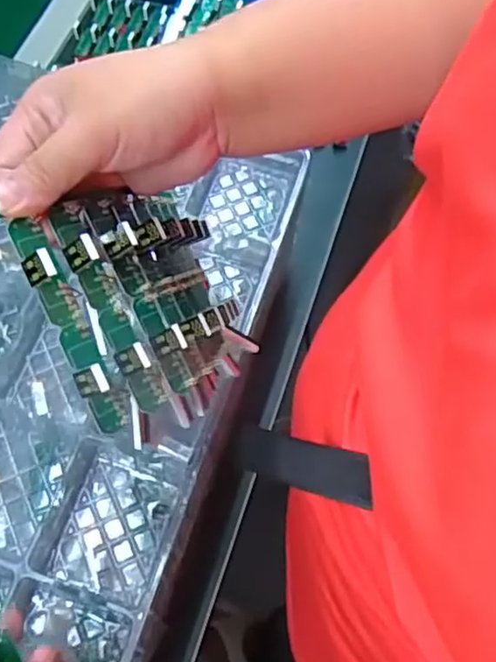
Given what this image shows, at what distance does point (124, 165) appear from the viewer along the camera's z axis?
280mm

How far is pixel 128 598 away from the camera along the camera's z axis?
1.366 feet

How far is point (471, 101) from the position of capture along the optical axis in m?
0.24

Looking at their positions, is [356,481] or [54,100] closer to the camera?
[54,100]

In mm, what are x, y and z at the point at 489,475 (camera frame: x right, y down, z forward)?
(65, 39, 189)

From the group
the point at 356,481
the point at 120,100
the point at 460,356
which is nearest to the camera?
the point at 460,356

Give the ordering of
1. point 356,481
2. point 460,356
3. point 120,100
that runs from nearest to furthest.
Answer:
point 460,356 → point 120,100 → point 356,481

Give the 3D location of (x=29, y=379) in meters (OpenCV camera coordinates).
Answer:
(-0.159, 0.035, 0.471)

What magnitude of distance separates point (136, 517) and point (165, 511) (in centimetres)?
1.9

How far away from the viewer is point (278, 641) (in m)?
1.10

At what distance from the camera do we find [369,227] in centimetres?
120.9

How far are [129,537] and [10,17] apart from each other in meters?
0.77

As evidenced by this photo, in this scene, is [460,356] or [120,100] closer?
[460,356]

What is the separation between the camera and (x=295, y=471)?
0.34 meters

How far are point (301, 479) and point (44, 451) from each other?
0.20m

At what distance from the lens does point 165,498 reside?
0.44 meters

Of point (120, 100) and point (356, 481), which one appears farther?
point (356, 481)

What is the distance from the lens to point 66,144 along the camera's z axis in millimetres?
264

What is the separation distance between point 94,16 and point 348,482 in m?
0.63

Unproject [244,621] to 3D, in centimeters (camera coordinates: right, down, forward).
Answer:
(-0.9, 47.3, 110.2)

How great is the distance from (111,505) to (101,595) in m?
0.06

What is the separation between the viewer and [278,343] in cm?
64.7
